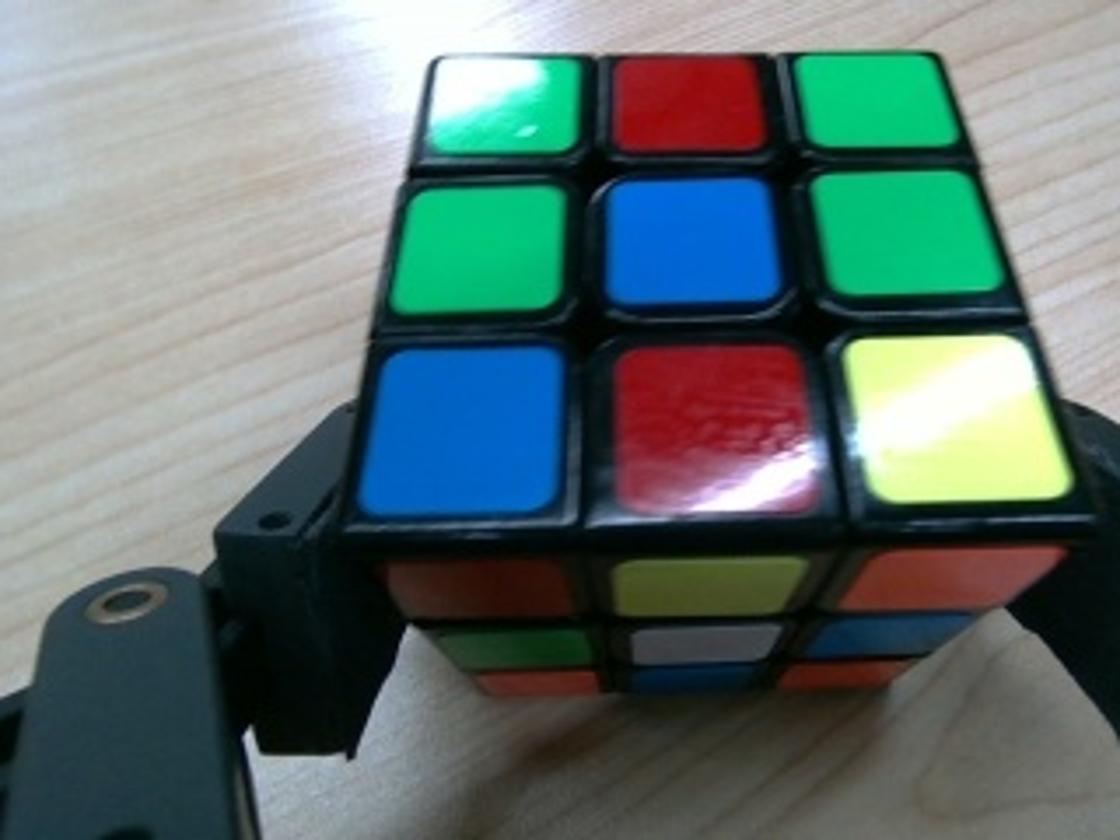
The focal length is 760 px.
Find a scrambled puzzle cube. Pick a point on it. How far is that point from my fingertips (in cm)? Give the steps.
Where the fingertips would meet: pixel (690, 470), depth ≈ 11.4 cm
Scrambled puzzle cube: pixel (715, 474), depth ≈ 5.4 cm
Forward = object depth - fingertip depth = 5.4 - 11.4 = -6.0 cm
Right of the fingertips ≈ -0.3 cm
Down from the fingertips ≈ -0.4 cm
Total distance = √(forward² + right² + down²) = √((-6.0)² + (-0.3)² + (-0.4)²) = 6.0 cm
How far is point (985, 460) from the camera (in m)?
0.054
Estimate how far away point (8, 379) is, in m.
0.131
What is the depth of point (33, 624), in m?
0.109
